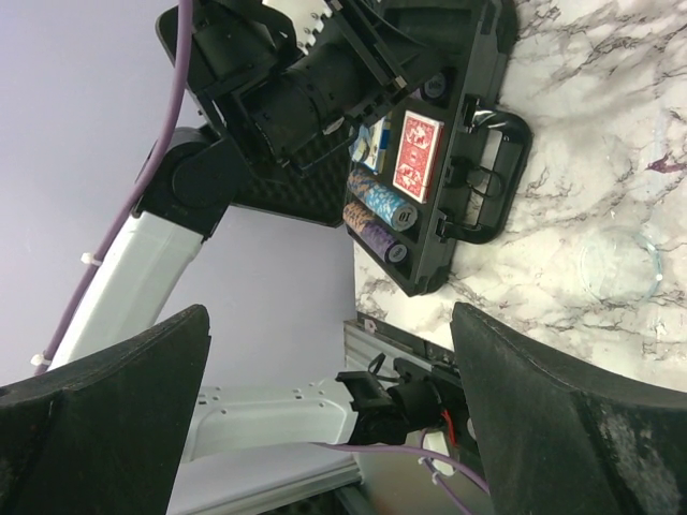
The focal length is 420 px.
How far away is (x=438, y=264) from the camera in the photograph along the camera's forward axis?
51.1 cm

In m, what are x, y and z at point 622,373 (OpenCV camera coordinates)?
(0.227, 0.094, 0.343)

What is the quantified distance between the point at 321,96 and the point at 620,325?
0.995ft

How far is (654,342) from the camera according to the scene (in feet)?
1.044

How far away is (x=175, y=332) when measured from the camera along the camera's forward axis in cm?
11.9

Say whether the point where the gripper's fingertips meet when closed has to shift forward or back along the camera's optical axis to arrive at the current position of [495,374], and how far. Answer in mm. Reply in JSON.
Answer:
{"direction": "back", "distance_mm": 43}

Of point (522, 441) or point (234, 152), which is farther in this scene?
point (234, 152)

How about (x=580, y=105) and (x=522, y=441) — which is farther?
(x=580, y=105)

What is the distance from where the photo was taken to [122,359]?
94 mm

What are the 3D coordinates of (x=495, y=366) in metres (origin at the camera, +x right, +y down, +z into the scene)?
(0.037, 0.027, 0.106)

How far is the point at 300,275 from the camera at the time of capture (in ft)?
2.598

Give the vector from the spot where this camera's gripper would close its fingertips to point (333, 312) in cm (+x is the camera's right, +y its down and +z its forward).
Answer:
(-2.1, 8.3, 68.1)

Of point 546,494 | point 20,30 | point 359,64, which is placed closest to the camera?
point 546,494

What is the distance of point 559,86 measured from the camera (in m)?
0.372

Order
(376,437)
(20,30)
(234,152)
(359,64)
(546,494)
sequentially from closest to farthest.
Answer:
(546,494) < (234,152) < (359,64) < (376,437) < (20,30)

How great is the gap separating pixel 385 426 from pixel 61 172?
58.8cm

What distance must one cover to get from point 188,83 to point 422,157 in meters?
0.266

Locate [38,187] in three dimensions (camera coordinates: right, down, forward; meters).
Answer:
(-0.453, -0.108, 0.610)

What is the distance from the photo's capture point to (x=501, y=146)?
0.408 m

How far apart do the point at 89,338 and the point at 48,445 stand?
0.292 m

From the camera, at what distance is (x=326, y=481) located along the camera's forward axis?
0.811 meters

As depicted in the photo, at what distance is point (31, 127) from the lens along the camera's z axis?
1.971ft

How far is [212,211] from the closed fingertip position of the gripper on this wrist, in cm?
19.2

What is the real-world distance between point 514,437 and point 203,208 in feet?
0.867

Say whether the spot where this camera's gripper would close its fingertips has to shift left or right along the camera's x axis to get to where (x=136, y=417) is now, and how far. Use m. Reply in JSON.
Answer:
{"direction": "left", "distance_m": 0.043}

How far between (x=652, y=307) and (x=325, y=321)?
584 mm

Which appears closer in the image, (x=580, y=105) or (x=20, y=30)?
(x=580, y=105)
